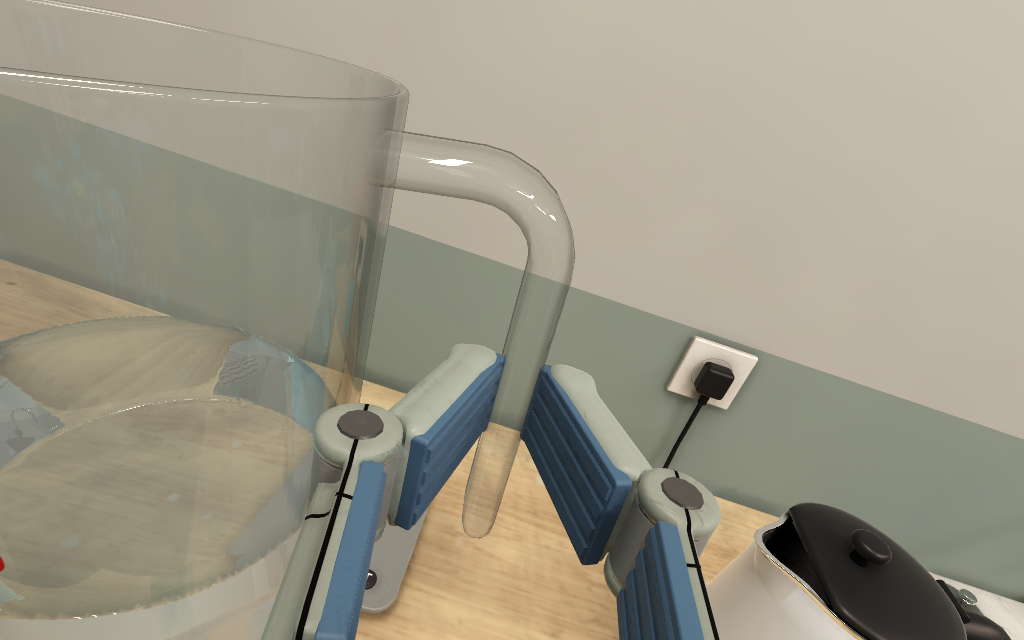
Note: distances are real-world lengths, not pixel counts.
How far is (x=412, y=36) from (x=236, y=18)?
193 millimetres

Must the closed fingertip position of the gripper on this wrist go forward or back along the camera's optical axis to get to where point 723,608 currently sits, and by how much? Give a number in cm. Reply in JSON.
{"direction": "forward", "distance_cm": 25.7}

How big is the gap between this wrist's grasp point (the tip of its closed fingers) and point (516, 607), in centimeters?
44.1

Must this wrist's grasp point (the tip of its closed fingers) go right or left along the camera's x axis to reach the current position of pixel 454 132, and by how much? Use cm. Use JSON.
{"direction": "left", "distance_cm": 6.4}

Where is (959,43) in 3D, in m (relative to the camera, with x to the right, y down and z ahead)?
(0.416, -0.257, 0.476)

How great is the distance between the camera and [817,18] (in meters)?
0.48

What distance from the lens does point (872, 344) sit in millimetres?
614

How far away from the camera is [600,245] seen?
0.60 m

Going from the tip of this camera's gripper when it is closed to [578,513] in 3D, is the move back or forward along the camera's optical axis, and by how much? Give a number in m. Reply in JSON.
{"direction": "back", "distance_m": 0.022}

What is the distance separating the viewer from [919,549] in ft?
2.42

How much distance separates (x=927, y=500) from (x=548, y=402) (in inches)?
32.97

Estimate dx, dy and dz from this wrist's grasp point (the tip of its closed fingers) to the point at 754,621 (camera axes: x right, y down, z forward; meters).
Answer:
(0.168, 0.186, 0.231)

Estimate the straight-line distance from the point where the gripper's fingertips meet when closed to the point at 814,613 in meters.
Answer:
0.32

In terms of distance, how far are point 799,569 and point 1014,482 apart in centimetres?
47.0

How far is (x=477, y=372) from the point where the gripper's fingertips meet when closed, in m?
0.02

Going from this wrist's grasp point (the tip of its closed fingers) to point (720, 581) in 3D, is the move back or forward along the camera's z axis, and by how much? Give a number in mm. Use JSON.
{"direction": "forward", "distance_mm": 281}

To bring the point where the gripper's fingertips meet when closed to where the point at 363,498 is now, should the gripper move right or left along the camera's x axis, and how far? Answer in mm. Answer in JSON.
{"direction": "left", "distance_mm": 22}

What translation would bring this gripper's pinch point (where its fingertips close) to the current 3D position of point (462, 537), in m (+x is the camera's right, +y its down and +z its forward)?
(-0.052, 0.205, 0.411)

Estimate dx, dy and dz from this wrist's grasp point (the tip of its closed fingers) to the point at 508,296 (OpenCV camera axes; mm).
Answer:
(-5, -53, 523)

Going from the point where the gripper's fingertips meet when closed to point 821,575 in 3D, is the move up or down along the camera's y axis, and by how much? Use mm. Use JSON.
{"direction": "down", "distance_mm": 145}
